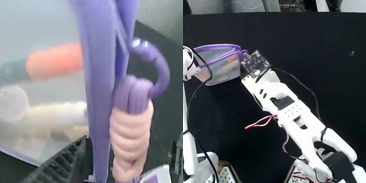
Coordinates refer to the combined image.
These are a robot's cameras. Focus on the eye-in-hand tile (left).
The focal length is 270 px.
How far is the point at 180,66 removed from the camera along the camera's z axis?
0.36 meters

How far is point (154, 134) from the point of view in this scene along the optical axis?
0.28 metres

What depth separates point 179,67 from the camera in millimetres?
361

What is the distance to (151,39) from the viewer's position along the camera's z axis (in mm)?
397

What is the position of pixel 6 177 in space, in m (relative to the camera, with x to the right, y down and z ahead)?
(-0.072, 0.073, 0.236)

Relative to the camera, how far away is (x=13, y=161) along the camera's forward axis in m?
0.25

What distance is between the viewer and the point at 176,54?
379mm

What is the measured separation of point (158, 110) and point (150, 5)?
0.29 metres

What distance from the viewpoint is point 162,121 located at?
0.29 m

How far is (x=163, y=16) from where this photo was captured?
1.726 feet

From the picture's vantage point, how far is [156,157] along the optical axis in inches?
10.34

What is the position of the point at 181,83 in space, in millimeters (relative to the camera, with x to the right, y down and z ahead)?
(114, -10, 340)

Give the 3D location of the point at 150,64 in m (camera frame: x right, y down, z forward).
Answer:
(0.078, -0.035, 0.358)
